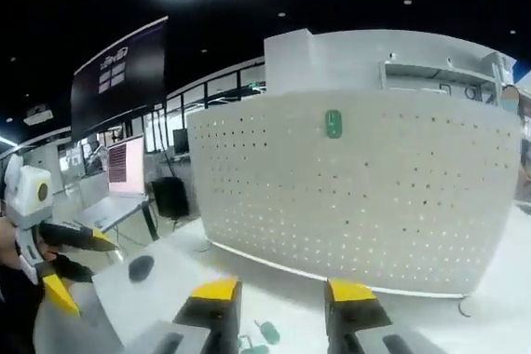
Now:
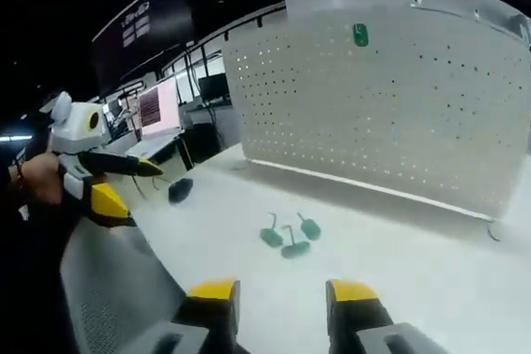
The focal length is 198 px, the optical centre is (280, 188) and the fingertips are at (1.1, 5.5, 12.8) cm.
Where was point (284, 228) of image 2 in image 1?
[242, 336]
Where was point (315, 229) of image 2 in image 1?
[274, 333]
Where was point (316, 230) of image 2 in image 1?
[275, 334]
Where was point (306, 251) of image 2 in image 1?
out of view
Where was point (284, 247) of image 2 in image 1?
[243, 350]
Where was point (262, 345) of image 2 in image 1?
out of view
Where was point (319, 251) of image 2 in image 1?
out of view
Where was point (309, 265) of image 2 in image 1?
out of view
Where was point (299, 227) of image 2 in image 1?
[258, 330]
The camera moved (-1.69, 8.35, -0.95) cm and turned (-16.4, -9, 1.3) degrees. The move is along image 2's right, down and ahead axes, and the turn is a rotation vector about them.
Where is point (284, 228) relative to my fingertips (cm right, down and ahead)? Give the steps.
Match in image 1: (242, 336)
Lens distortion: too large to triangulate
Depth ≈ 34.5 cm
Right of the camera ≈ 0.9 cm
Down from the camera ≈ 7.0 cm
Offset = (right, down, depth) − fingertips = (0.9, 7.0, 34.5) − (1.1, 5.5, 12.8) = (-0.2, 1.5, 21.7) cm
Between the fingers? no
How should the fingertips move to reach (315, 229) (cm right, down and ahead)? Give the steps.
Match in image 1: (274, 333)
Lens distortion: too large to triangulate
Depth ≈ 32.1 cm
Right of the camera ≈ 5.9 cm
Down from the camera ≈ 6.9 cm
Offset = (right, down, depth) − fingertips = (5.9, 6.9, 32.1) − (1.1, 5.5, 12.8) = (4.8, 1.4, 19.3) cm
Between the fingers? no
